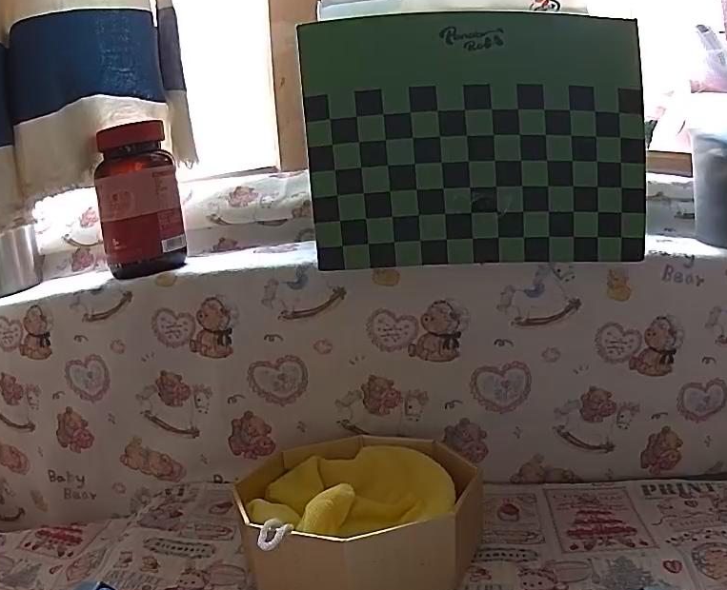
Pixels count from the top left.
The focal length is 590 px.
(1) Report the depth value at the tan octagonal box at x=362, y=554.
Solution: That's 8.8 in.
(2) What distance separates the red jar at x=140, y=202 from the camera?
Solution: Roughly 14.0 in from the viewpoint.
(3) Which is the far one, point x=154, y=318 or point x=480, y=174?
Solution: Point x=154, y=318, it's more distant.
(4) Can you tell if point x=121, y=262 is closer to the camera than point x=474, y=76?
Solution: nope
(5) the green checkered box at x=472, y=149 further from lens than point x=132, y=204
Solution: nope
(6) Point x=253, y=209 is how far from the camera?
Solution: Around 17.2 in.
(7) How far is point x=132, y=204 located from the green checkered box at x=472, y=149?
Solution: The distance is about 8.3 in.
